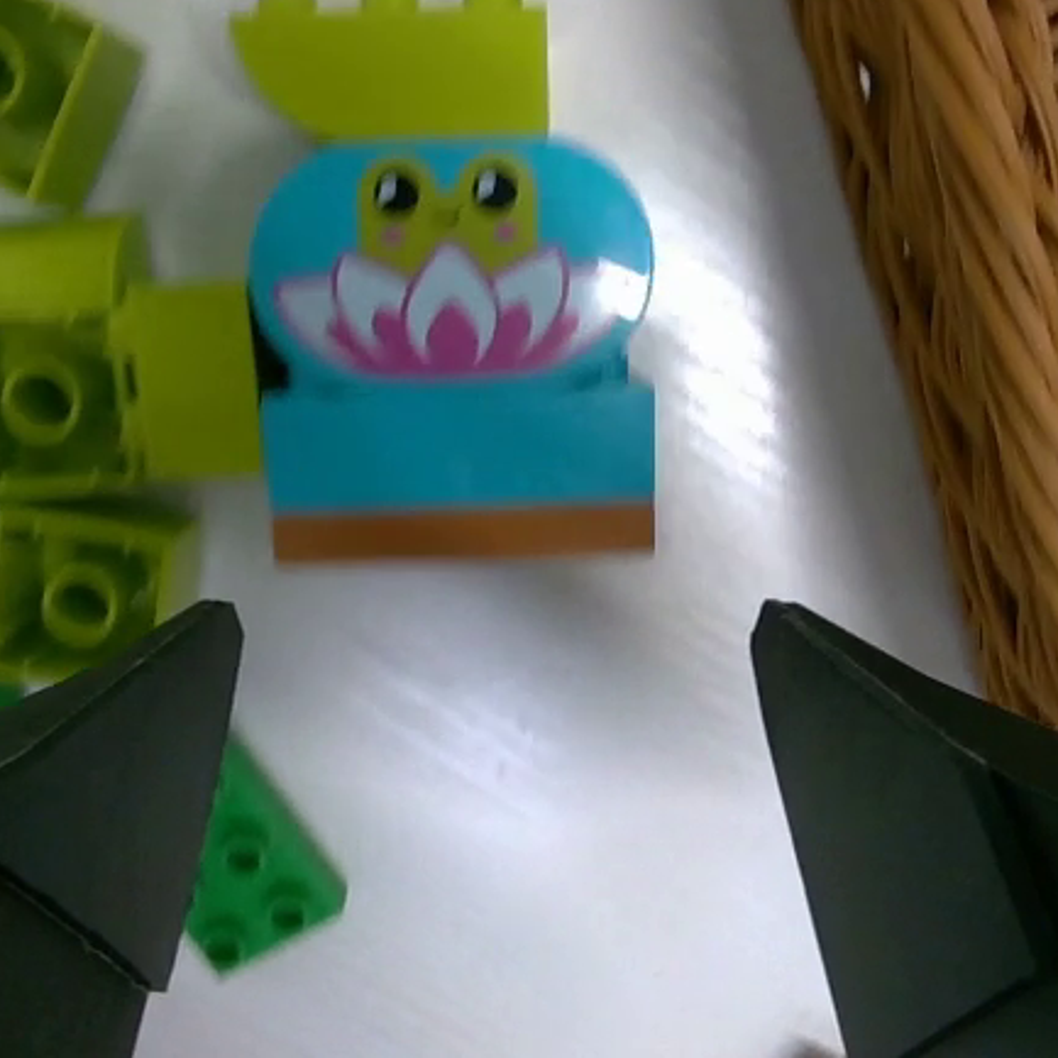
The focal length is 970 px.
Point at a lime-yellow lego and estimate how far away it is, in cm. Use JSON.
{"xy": [399, 67], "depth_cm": 14.3}
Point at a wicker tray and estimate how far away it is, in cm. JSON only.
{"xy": [1049, 81], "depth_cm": 11.9}
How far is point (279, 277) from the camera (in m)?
0.15
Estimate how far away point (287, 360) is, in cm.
15.7
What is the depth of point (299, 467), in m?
0.16
